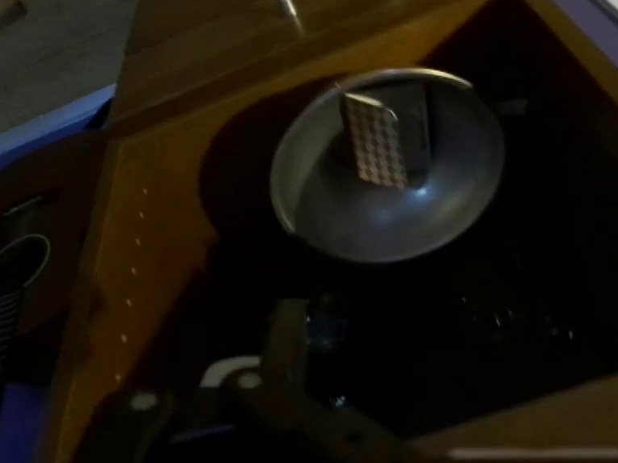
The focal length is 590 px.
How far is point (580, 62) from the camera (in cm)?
36.4
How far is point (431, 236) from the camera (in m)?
0.540
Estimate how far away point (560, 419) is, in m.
0.206
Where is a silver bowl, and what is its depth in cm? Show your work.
Pixel: (371, 223)
Edges: (272, 166), (502, 166)
Size in pixels = 502 − 272 = 230 px
Actual size ≈ 19.1 cm
Distance = focal length × actual size / size in pixels = 590 × 19.1 / 230 = 49.0 cm
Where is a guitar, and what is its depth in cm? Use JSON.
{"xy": [15, 227], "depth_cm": 93.4}
